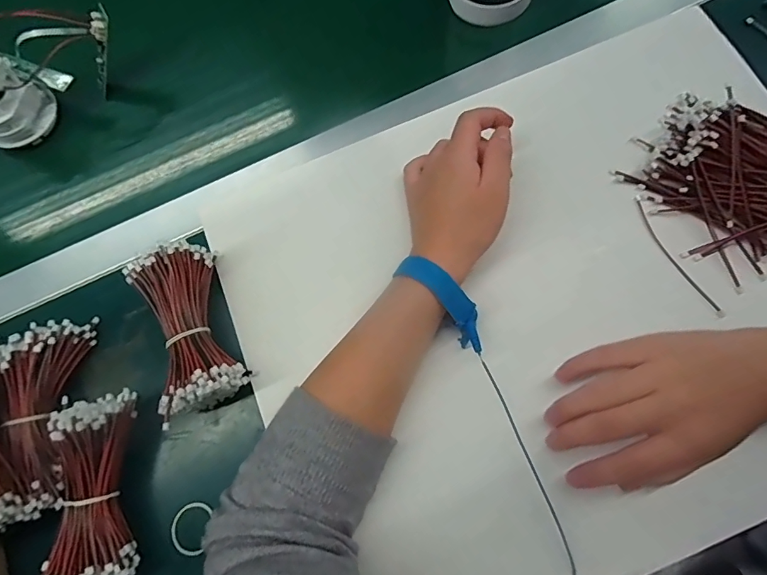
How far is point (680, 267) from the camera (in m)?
0.339
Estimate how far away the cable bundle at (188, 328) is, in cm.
33.1
